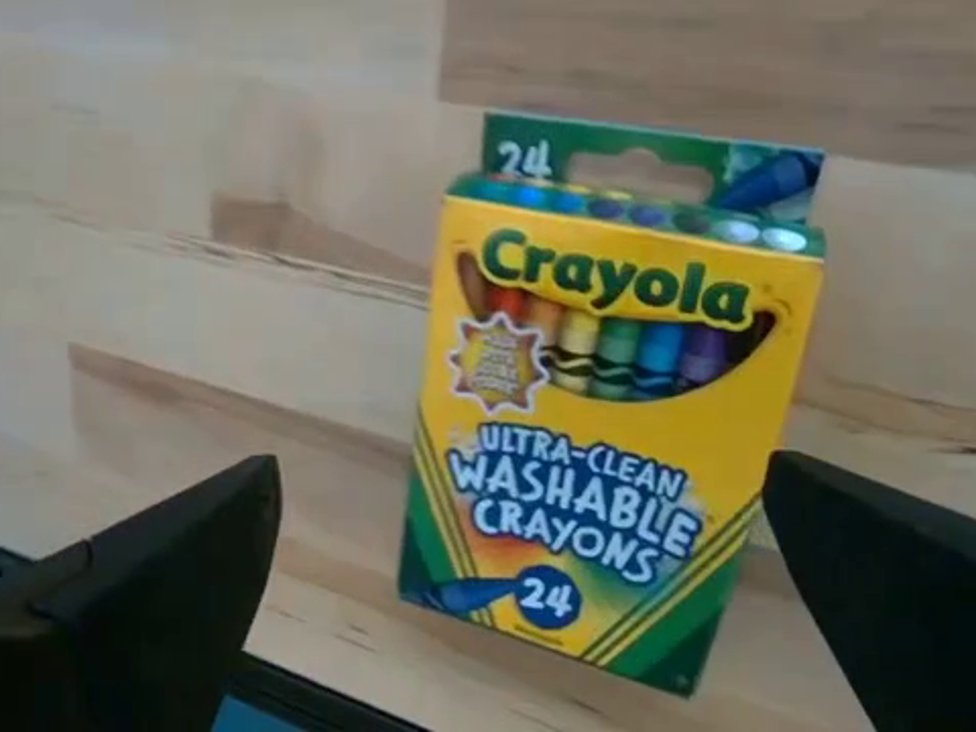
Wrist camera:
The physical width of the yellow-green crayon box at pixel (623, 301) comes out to 7.1 cm.
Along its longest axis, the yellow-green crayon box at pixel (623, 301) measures 11.9 cm.
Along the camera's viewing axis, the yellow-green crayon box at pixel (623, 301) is 12.7 cm out.
